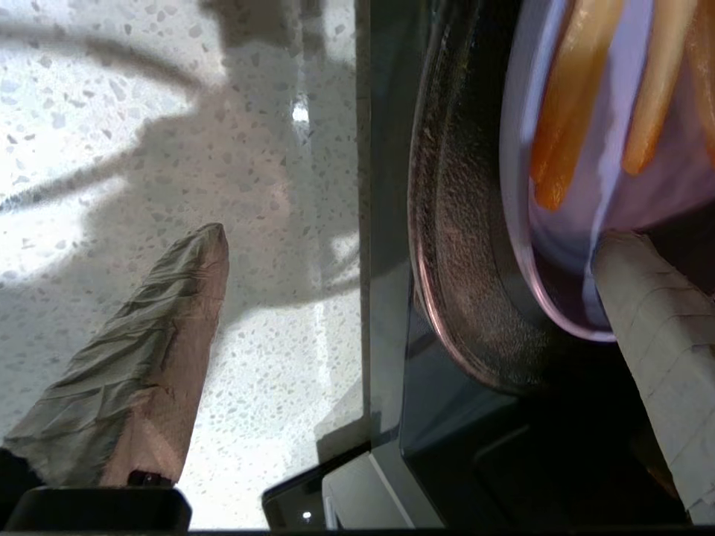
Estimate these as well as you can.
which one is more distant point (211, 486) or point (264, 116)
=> Looks like point (211, 486).
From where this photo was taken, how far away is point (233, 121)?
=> 0.174 m or so.
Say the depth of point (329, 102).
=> Looks like 0.185 m.
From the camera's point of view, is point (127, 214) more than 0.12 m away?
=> Yes
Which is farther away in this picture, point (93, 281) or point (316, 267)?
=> Point (316, 267).
